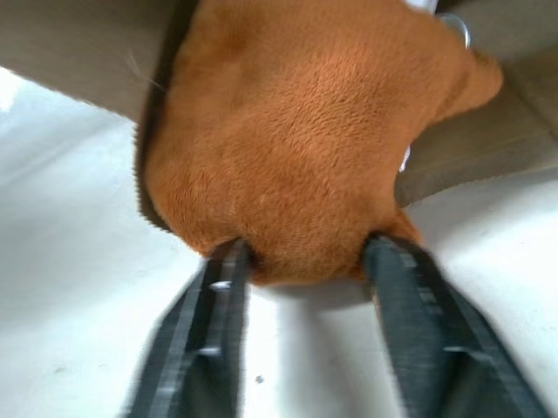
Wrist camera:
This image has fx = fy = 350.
### Point <59, 328> is how far from the brown plush toy at <288, 148>?
Options: 11.7 cm | 5.4 cm
11.7 cm

### Check which of point <59, 328> and point <220, 257> is farther from the camera.
Options: point <59, 328> | point <220, 257>
point <59, 328>

### What's the range from the camera to the brown plush toy at <288, 148>?
Options: 9.0 cm | 12.7 cm | 4.4 cm | 6.3 cm
9.0 cm

### Is point <342, 340> more remote from the camera than point <240, 384>?
Options: No | Yes
Yes

### At what distance from the camera does point <390, 253> appear?
Options: 8.1 cm | 12.9 cm | 5.1 cm
8.1 cm

### How far into the scene is point <372, 84>, counting from the camera?
Options: 4.3 cm | 8.7 cm
8.7 cm

